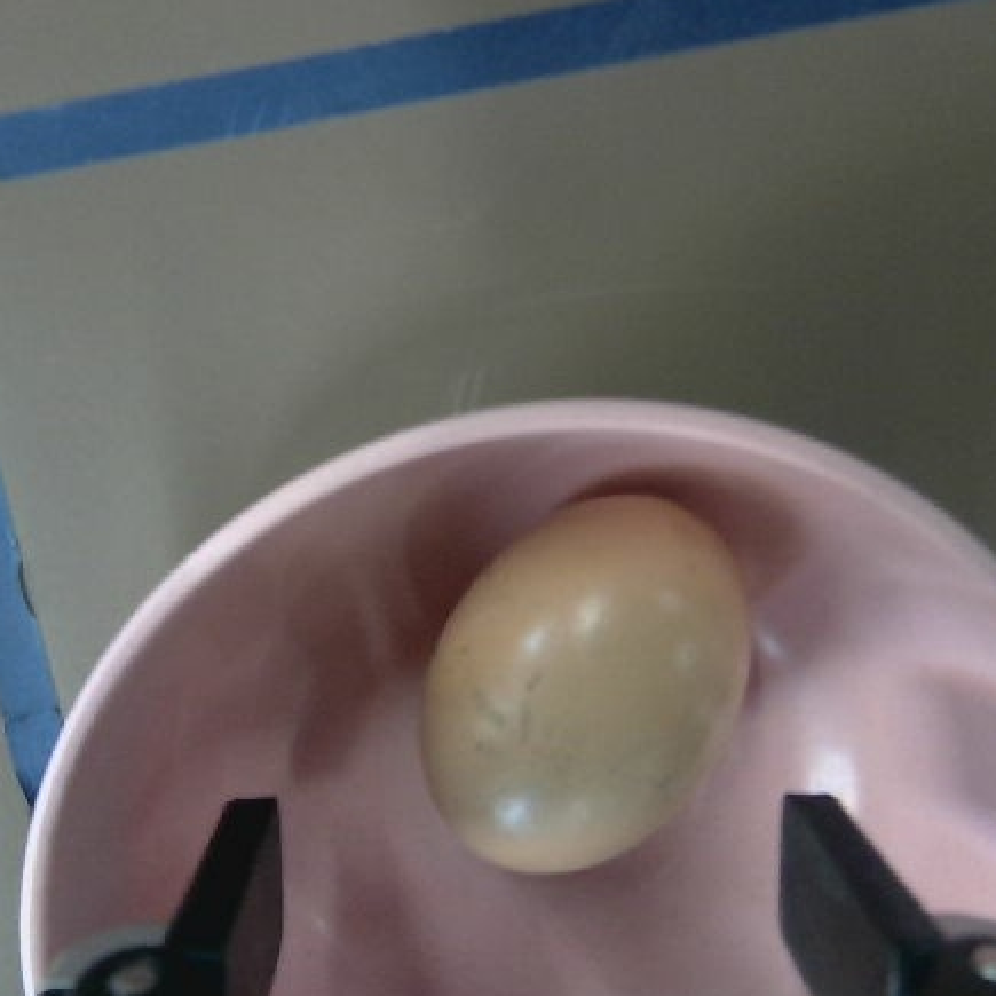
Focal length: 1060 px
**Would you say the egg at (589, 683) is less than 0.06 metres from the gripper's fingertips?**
Yes.

